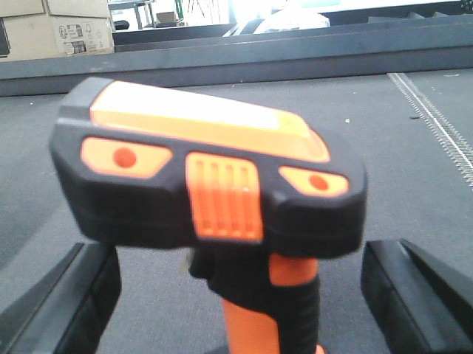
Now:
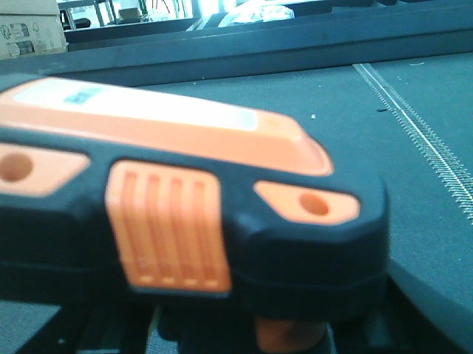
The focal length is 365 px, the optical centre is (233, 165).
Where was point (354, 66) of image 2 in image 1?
[389, 75]
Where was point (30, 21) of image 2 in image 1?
[84, 22]
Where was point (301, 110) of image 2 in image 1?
[335, 115]
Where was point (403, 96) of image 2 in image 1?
[437, 105]
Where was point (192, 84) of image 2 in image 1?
[231, 86]
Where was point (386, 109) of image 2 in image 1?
[419, 117]
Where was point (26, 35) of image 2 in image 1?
[80, 35]
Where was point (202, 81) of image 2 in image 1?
[241, 84]
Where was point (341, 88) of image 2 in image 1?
[375, 95]
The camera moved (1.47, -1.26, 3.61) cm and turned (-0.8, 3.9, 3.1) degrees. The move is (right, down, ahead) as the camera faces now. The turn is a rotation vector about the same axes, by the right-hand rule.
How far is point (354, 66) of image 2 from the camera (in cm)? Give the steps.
Match in image 1: (389, 75)
Lens distortion: small
Corrected for the turn = (389, 75) rotated by (0.8, -3.9, -3.1) degrees = (356, 64)
Shift in x = 356 − 354 = 2 px, too small to triangulate
Depth ≈ 67.7 cm
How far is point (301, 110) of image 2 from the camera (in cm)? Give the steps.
Match in image 1: (335, 115)
Lens distortion: small
Corrected for the turn = (335, 115) rotated by (0.8, -3.9, -3.1) degrees = (306, 106)
Shift in x = 306 − 301 = 5 px, too small to triangulate
Depth ≈ 52.8 cm
